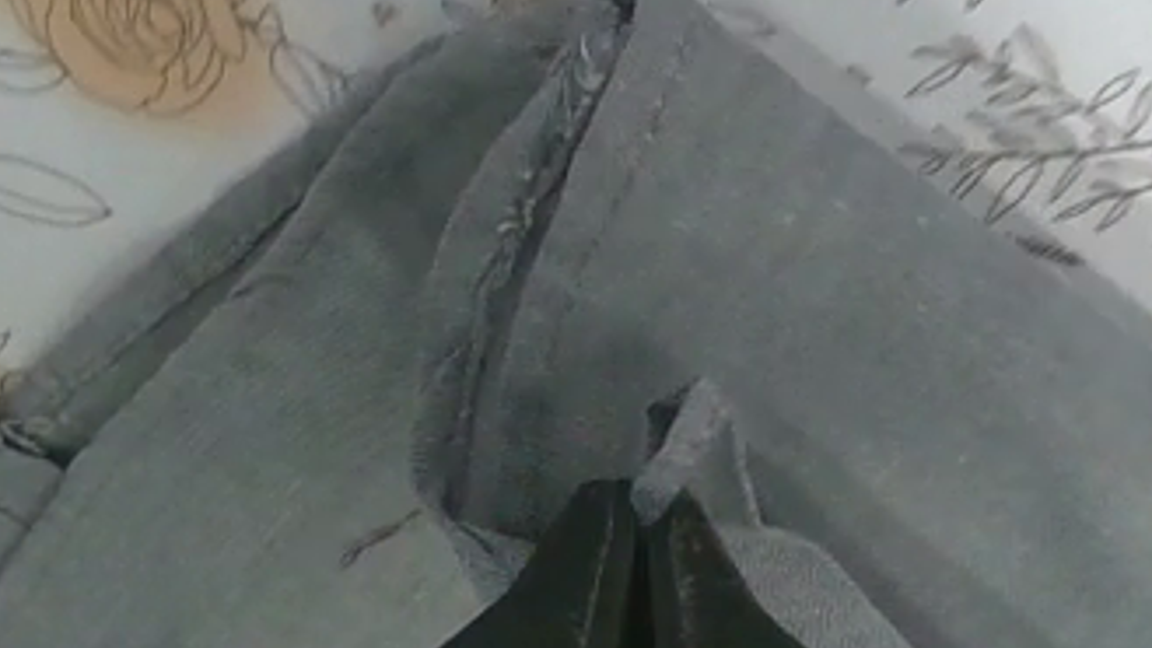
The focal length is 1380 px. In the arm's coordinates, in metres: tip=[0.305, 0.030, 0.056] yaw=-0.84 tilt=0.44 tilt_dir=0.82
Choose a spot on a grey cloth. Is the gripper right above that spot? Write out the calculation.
Grey cloth: at (583, 246)
Where the gripper would land: (653, 390)
Gap right in the picture ≈ -0.009 m
Gap up in the picture ≈ 0.020 m
Picture right, in the arm's axes = (cos(yaw), sin(yaw)) = (cos(-0.84), sin(-0.84)) = (0.667, -0.745)
Picture up, in the arm's axes = (-sin(yaw), cos(yaw)) = (0.745, 0.667)
Move = gap right × picture right + gap up × picture up = -0.009 × (0.667, -0.745) + 0.020 × (0.745, 0.667) = (0.009, 0.020) m
New position = tip + move = (0.305, 0.030) + (0.009, 0.020) = (0.314, 0.050) m
Distance to move = √(0.009² + 0.020²) = 0.022 m
Lined up (within 0.02 m)? 0.022 ≥ 0.02, so no
